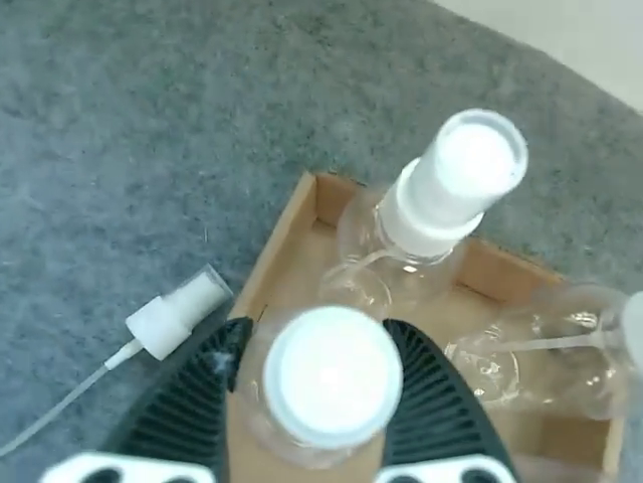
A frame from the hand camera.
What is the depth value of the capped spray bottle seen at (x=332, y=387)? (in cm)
8.9 centimeters.

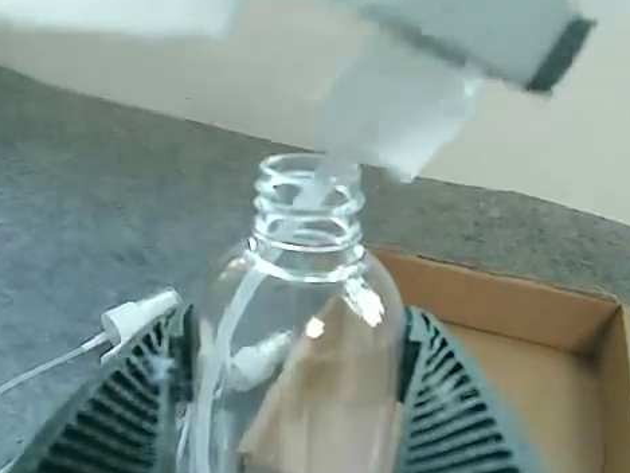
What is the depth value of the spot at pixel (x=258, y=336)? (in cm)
10.8 centimeters.

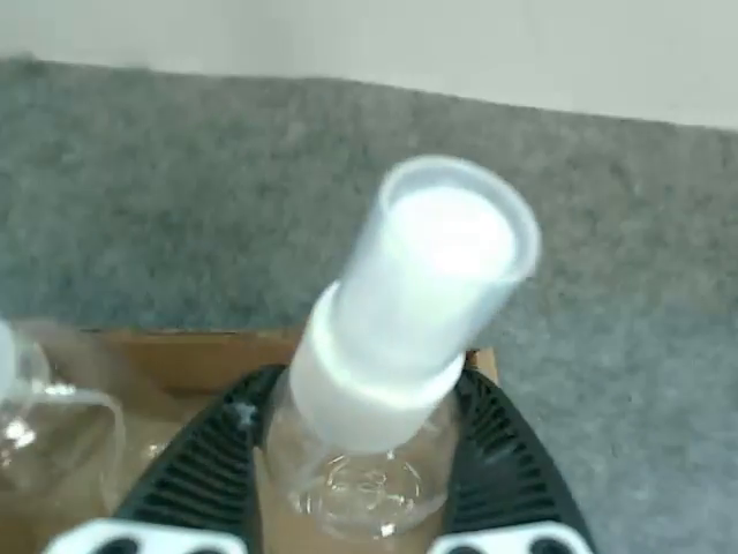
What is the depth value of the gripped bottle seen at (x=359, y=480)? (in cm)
10.1 centimeters.

